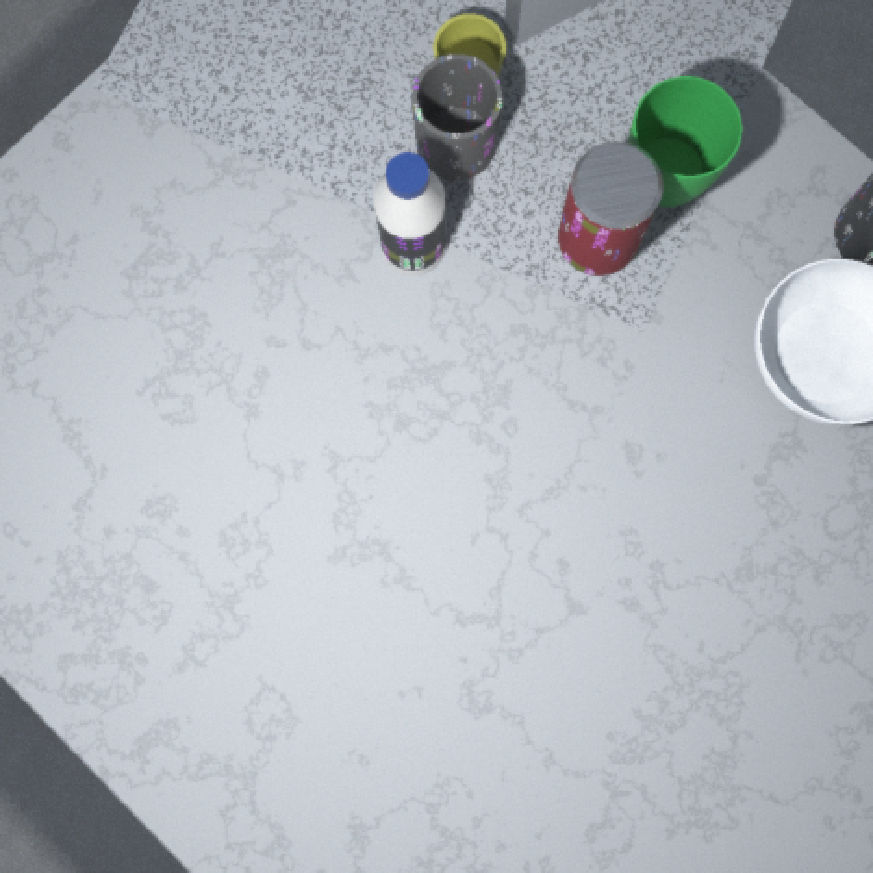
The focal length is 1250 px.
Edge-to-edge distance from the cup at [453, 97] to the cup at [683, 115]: 9.9 cm
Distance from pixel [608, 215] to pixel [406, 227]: 14.4 cm
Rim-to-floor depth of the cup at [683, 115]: 8.6 cm
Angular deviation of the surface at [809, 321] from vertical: 90 deg
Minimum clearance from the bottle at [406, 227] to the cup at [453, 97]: 3.5 cm
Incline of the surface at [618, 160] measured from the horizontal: 0 deg
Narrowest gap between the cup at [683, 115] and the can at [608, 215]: 0.7 cm
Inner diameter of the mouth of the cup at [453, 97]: 6.0 cm
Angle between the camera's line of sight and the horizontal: 80 deg
